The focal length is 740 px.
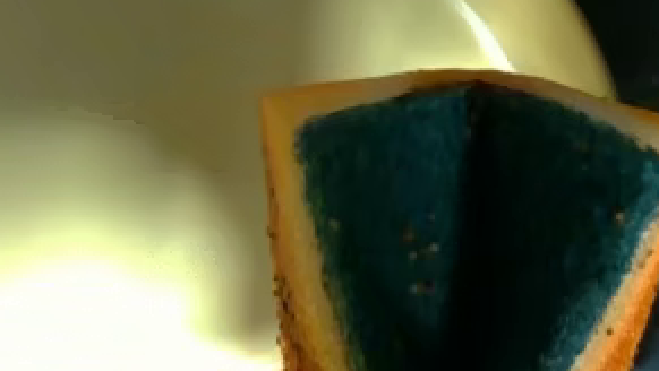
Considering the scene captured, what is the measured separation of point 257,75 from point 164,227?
0.114ft

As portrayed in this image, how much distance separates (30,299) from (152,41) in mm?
52

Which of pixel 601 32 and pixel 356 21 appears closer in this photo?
pixel 356 21

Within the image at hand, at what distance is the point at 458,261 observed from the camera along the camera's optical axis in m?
0.075

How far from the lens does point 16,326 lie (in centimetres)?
14.3

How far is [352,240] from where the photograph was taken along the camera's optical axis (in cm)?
7.6

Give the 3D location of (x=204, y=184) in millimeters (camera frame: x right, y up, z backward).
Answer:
(-24, 0, -150)

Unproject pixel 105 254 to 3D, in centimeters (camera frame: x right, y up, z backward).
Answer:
(-4.1, -1.3, -14.6)

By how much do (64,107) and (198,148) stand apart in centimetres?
2.4

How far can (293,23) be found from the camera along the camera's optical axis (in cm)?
15.1

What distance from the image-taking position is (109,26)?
0.464 feet

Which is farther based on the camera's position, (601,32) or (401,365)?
(601,32)

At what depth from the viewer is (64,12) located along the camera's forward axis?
0.456 ft

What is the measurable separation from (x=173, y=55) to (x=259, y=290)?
5.0 cm

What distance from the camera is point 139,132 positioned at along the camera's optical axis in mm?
144

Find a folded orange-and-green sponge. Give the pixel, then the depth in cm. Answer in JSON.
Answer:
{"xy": [463, 261], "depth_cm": 7.5}

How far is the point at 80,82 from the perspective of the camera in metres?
0.140

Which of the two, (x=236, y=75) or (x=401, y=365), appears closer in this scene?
(x=401, y=365)
